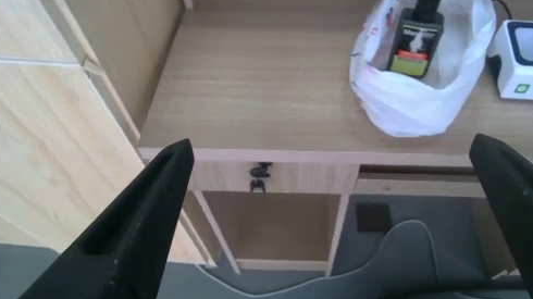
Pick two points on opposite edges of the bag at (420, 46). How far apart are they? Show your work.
Physical size ≈ 16.8 cm
Edges: (367, 20), (479, 76)
Size in the image = √((479 - 367)² + (76 - 20)²) = 125 px
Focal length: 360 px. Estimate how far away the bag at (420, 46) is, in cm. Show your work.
Depth = focal length × physical size / size in the image = 360 × 16.8 / 125 = 48.4 cm
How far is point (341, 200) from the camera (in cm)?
66.3
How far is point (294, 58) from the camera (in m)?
0.581
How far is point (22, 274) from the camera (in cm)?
109.7
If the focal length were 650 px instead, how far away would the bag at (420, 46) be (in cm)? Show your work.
Depth = focal length × physical size / size in the image = 650 × 16.8 / 125 = 87.4 cm
